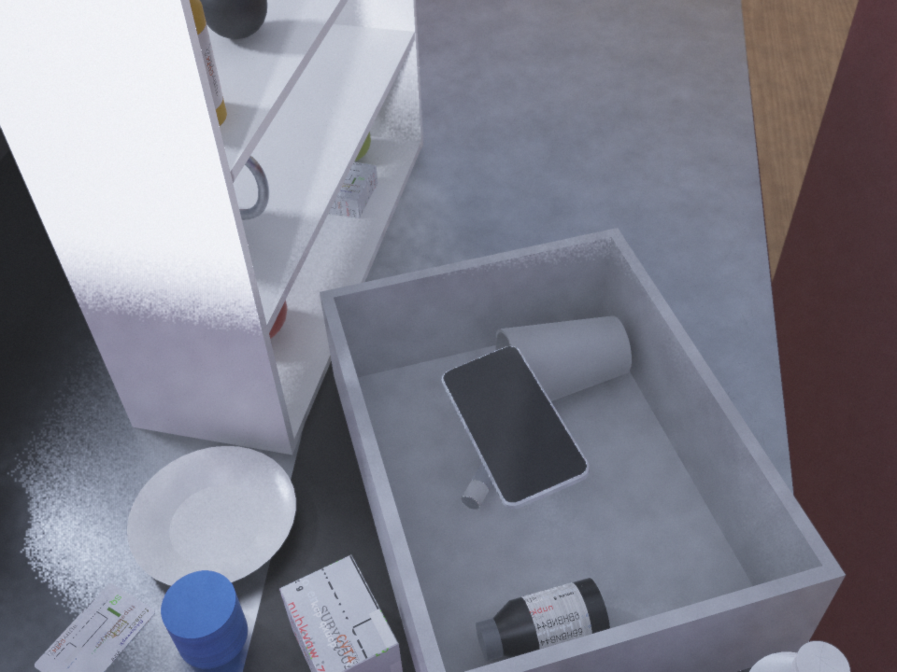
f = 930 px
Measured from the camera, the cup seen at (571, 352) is 87.3 centimetres away.
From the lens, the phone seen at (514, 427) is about 79.4 centimetres away.
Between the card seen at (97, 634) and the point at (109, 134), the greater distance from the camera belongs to the card seen at (97, 634).
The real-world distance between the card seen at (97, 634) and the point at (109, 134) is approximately 40.8 centimetres.
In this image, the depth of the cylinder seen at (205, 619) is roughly 72.0 centimetres.
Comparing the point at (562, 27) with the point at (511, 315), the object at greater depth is the point at (562, 27).
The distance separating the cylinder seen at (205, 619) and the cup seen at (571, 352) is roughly 39.5 centimetres.
